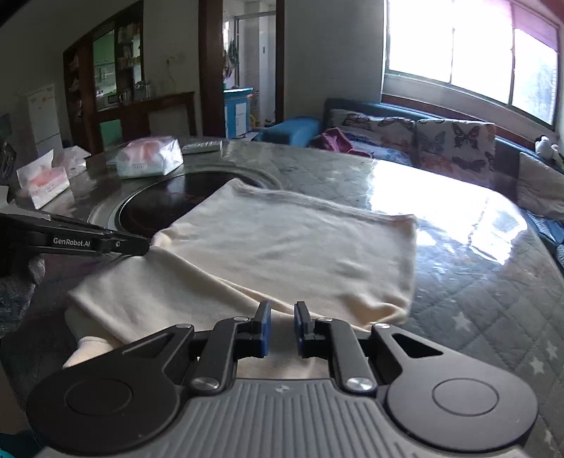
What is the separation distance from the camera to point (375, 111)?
5.325 ft

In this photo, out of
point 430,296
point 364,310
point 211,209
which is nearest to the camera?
point 364,310

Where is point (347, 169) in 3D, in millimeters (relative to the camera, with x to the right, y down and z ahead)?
(128, -150, 496)

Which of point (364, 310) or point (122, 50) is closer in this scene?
point (364, 310)

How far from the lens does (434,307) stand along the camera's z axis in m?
0.212

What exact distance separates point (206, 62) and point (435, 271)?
2.532 meters

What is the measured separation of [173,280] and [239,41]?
14.194 ft

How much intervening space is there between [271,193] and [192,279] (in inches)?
8.07

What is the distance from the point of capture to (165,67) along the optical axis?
2.013 meters

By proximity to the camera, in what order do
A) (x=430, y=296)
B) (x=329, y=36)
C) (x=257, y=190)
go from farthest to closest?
(x=329, y=36), (x=257, y=190), (x=430, y=296)

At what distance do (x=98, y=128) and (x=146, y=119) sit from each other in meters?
1.048

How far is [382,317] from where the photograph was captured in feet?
0.620

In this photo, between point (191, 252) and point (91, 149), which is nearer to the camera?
point (191, 252)

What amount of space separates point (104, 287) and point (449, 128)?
6.311ft

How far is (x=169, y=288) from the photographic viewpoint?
0.213 meters

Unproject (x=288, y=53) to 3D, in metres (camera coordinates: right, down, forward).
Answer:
(0.042, -1.511, 1.670)

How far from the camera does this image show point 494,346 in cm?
16.7

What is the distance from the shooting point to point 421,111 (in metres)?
1.641

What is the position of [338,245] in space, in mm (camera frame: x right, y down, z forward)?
(59, 1, 278)

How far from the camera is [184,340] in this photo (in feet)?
0.261

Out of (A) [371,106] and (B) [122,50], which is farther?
(B) [122,50]

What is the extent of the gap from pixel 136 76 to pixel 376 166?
3.402 metres

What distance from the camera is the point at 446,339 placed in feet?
0.598
